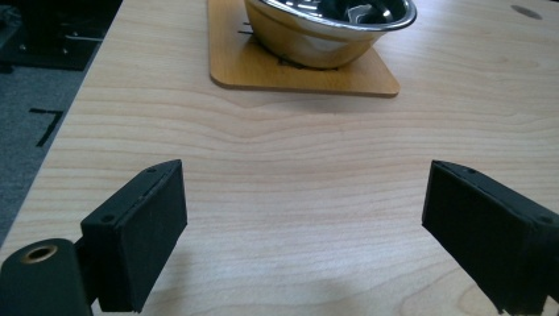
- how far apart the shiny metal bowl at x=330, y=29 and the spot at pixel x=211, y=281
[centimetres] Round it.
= 14
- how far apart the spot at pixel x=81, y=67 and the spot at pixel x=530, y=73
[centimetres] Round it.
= 135
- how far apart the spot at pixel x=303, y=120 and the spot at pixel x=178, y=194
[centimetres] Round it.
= 10
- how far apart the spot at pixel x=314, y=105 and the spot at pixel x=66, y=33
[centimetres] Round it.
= 148
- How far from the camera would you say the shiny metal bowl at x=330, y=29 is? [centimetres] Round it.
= 16
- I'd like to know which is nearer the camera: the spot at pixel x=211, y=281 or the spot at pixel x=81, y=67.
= spot at pixel x=211, y=281
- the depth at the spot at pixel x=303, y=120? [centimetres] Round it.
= 18
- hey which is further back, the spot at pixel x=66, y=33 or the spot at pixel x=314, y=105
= spot at pixel x=66, y=33
